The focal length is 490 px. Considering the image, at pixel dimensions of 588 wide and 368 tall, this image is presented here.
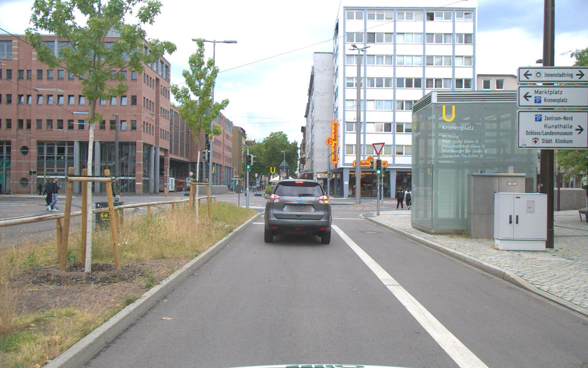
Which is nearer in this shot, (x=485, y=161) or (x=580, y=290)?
(x=580, y=290)

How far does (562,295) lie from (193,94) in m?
12.5

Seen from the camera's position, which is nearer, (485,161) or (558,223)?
(485,161)

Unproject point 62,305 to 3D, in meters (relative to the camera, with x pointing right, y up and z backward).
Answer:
(-2.78, -1.39, -5.81)

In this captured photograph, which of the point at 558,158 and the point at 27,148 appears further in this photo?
the point at 27,148

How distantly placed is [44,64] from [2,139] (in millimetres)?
68872

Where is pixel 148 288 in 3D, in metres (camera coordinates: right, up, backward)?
(-2.08, -1.41, -6.82)

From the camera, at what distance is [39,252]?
30.0 ft

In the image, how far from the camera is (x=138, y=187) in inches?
2603

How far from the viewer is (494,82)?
6552 centimetres

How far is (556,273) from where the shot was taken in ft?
28.5

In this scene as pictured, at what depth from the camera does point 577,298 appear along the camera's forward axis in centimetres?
701

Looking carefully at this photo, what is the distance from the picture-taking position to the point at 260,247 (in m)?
12.7

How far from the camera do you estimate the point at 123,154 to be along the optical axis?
68468 mm

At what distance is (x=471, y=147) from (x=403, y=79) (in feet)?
169

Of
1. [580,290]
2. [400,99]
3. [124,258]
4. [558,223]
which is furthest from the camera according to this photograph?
[400,99]

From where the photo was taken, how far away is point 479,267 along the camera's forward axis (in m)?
9.97

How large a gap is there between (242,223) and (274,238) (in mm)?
5622

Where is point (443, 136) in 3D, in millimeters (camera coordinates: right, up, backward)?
(4624, 1342, -15800)

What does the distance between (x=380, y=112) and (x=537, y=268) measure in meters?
57.2

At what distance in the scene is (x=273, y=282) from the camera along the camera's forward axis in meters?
8.02

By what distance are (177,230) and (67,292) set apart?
5.26m

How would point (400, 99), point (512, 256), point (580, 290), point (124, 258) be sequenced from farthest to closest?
point (400, 99), point (512, 256), point (124, 258), point (580, 290)
